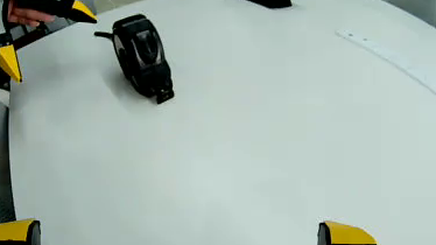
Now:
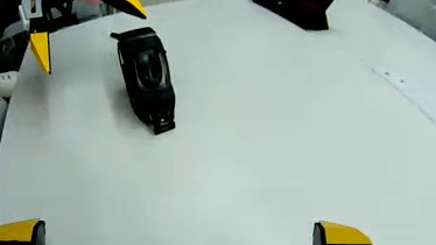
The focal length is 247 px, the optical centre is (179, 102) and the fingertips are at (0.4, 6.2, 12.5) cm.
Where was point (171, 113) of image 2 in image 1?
[169, 83]
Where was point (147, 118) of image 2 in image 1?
[149, 91]
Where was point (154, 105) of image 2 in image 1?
[153, 79]
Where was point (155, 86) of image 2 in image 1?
[153, 62]
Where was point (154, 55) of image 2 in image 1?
[150, 33]
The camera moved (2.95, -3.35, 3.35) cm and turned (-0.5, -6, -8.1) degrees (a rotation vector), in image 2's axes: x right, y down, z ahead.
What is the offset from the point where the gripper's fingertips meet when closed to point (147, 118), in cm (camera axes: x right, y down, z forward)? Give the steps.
In image 1: (149, 91)
Lens distortion: small
With the camera's turn undone = (149, 91) rotated by (0.5, 6, 8.1) degrees = (177, 87)
Disparity in y = 87 − 118 = -31 px
Pixels from centre = 87 − 102 = -15 px
Depth = (focal length × move down − pixels from centre × move ahead) ÷ disparity = (247 × (-3.35) − (-15) × 3.35) ÷ (-31) = (-827.45 − (-50.25)) ÷ (-31) = -777.2 ÷ (-31) = 25.1 cm
Right of the camera = (x − centre x) × depth ÷ focal length = (147 − 179) × 25.1 ÷ 247 = -3.3 cm
Down from the camera = (y − centre y) × depth ÷ focal length = (118 − 102) × 25.1 ÷ 247 = 1.6 cm
Offset = (right, down, depth) − fingertips = (-3.3, 1.6, 25.1) − (0.4, 6.2, 12.5) = (-3.7, -4.6, 12.6) cm
Between the fingers? no
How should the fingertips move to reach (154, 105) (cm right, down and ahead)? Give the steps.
In image 1: (153, 79)
Lens distortion: small
With the camera's turn undone = (153, 79) rotated by (0.5, 6, 8.1) degrees = (182, 75)
Disparity in y = 75 − 105 = -30 px
Pixels from centre = 75 − 102 = -27 px
Depth = (focal length × move down − pixels from centre × move ahead) ÷ disparity = (247 × (-3.35) − (-27) × 3.35) ÷ (-30) = (-827.45 − (-90.45)) ÷ (-30) = -737 ÷ (-30) = 24.6 cm
Right of the camera = (x − centre x) × depth ÷ focal length = (154 − 179) × 24.6 ÷ 247 = -2.5 cm
Down from the camera = (y − centre y) × depth ÷ focal length = (105 − 102) × 24.6 ÷ 247 = 0.3 cm
Offset = (right, down, depth) − fingertips = (-2.5, 0.3, 24.6) − (0.4, 6.2, 12.5) = (-2.9, -5.9, 12.1) cm
Between the fingers? no
